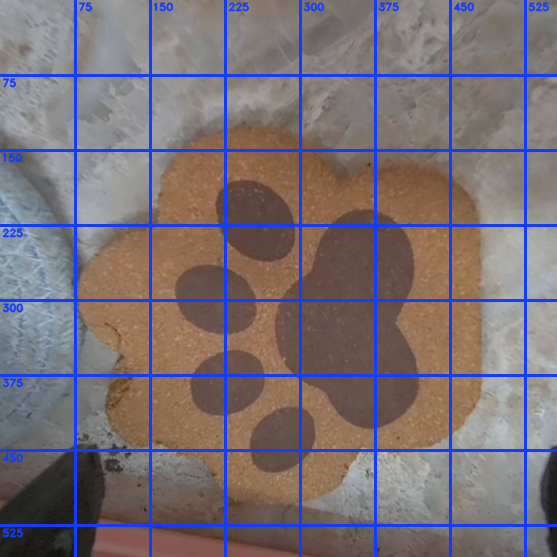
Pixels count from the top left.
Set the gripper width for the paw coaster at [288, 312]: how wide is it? The paw coaster at [288, 312] is approximately 12.2 cm in width.
